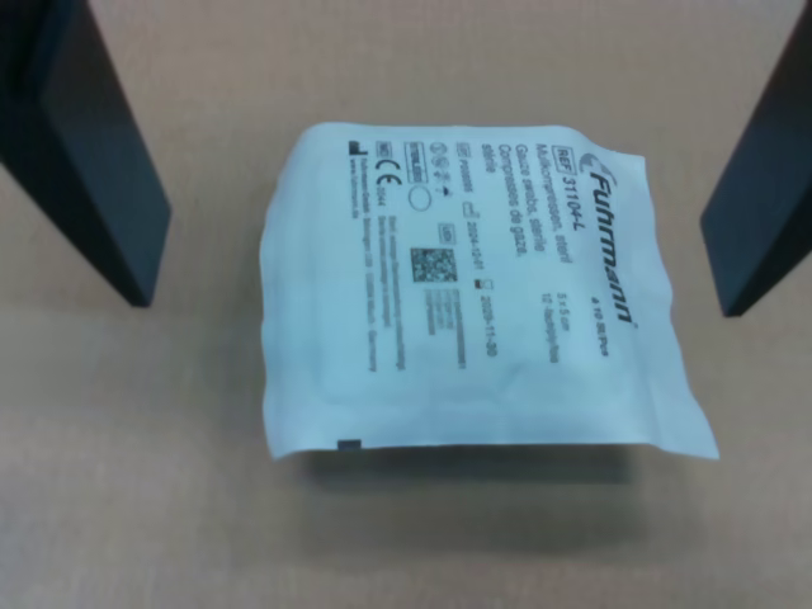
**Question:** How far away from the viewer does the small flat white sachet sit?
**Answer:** Approximately 142mm.

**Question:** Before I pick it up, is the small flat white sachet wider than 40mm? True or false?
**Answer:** true

